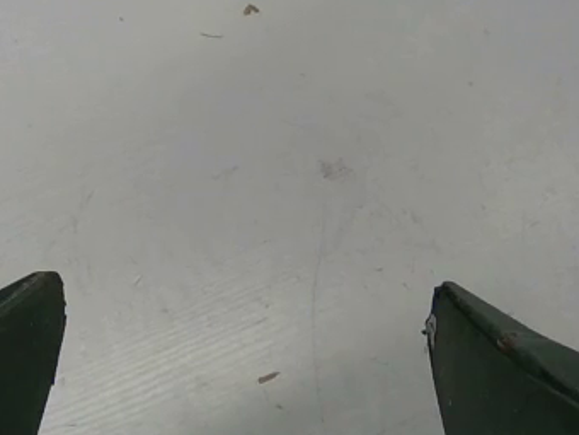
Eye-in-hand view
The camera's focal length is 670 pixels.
Question: If I'm looking through this camera, how far away is the spot at (562, 197)? Use cm. Round it. Leave out the unit.
Answer: 42

Question: What's the depth to the spot at (104, 67)? Use cm. Round it. Leave out the unit.
Answer: 42

Question: Guess how far the spot at (227, 376) is from the lens. Use cm. Round it. Leave out the unit.
Answer: 38

Question: What's the distance between the spot at (227, 376) and the spot at (104, 67)? Use cm. Round it. Leave out the unit.
Answer: 21

